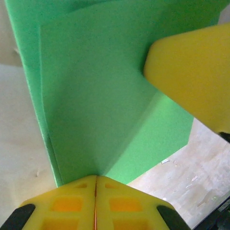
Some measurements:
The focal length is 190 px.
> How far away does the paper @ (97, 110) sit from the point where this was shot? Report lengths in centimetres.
About 7.4 cm.
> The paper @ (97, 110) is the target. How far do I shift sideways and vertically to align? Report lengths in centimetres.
Slide 0.1 cm right and 4.2 cm up.
